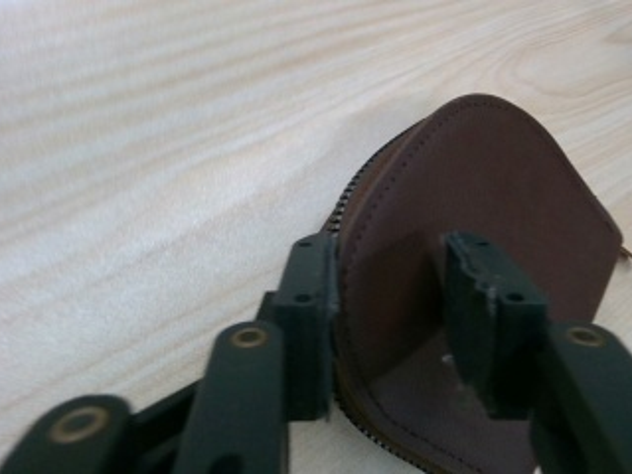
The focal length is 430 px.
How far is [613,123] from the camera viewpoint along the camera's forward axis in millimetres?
187

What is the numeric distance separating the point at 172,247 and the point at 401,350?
0.070 metres

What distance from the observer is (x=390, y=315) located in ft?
0.313

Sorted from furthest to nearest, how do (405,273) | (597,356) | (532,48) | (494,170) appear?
(532,48) > (494,170) > (405,273) > (597,356)

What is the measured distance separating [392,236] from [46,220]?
3.56 inches

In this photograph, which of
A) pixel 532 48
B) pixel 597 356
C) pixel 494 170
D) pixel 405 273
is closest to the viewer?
pixel 597 356

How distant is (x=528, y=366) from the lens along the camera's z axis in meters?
0.070

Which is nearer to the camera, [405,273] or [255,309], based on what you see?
[405,273]

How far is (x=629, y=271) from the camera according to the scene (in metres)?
0.165

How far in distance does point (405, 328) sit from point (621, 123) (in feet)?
0.561

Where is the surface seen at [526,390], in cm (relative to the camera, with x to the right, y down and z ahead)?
(3.6, 2.6, 7.1)

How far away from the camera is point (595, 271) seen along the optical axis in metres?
0.141

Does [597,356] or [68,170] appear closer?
[597,356]

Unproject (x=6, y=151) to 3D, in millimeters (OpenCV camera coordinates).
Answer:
(-82, -23, 121)

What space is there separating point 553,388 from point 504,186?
0.241 ft

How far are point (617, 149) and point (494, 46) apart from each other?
0.073m

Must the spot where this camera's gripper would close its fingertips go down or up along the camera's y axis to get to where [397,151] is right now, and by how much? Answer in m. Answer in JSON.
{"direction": "up", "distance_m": 0.029}

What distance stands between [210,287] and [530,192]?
99mm

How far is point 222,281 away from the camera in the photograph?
125 mm

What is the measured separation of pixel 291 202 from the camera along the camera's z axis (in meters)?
0.137

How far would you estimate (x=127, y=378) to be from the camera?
0.113m

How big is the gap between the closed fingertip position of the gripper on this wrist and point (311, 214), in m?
0.036

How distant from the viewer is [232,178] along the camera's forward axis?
0.441 feet

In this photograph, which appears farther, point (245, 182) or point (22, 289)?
point (245, 182)

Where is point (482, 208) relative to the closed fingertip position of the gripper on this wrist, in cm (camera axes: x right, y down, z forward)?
(2.6, -1.5, 0.3)

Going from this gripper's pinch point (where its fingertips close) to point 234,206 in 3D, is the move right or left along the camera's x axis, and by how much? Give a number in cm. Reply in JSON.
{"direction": "left", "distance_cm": 4.5}

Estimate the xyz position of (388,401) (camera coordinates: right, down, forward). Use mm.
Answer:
(16, 35, 91)
